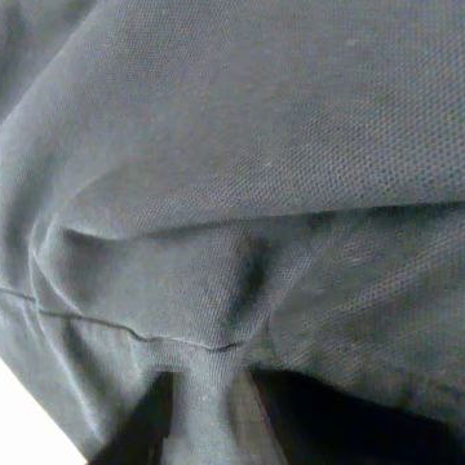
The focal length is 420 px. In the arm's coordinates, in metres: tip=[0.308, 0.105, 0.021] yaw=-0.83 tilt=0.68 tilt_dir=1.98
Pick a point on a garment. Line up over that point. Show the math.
Garment: pixel (213, 191)
Where the gripper would land: (264, 341)
Error right in the image ≈ -0.010 m
Error up in the image ≈ 0.042 m
Image right, in the arm's axes = (cos(yaw), sin(yaw)) = (cos(-0.83), sin(-0.83)) = (0.675, -0.738)
Image up, in the arm's axes = (-sin(yaw), cos(yaw)) = (0.738, 0.675)
Move = error right × image right + error up × image up = -0.010 × (0.675, -0.738) + 0.042 × (0.738, 0.675) = (0.024, 0.036) m
Goal = tip + move = (0.308, 0.105) + (0.024, 0.036) = (0.332, 0.141) m
Length of the move = √(0.024² + 0.036²) = 0.043 m
Lined up to begin with (within 0.02 m)? 0.043 ≥ 0.02, so no
